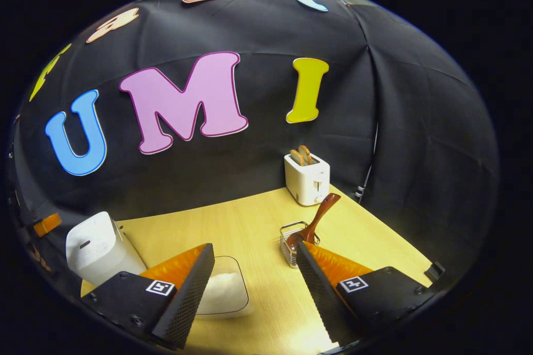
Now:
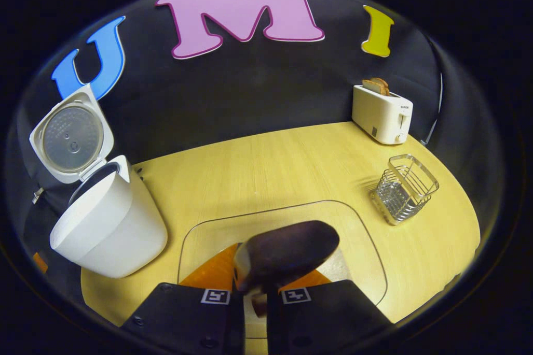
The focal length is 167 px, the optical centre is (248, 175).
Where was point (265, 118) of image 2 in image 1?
[211, 194]
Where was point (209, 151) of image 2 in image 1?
[173, 217]
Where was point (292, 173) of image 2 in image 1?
[227, 236]
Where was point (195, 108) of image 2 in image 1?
[160, 188]
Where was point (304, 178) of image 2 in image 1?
[235, 239]
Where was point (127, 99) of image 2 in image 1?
[113, 177]
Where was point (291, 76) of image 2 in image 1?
[227, 163]
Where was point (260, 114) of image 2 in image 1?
[207, 191]
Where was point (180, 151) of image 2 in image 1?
[151, 215]
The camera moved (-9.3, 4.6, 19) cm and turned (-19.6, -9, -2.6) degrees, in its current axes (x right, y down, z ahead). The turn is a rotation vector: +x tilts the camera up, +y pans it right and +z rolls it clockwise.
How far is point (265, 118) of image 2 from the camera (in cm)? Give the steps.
Same point in image 1: (211, 194)
Lens distortion: too large to triangulate
Depth by eye ≈ 47.8 cm
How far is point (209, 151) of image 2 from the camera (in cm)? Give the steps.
Same point in image 1: (173, 217)
Lens distortion: too large to triangulate
Depth by eye ≈ 52.3 cm
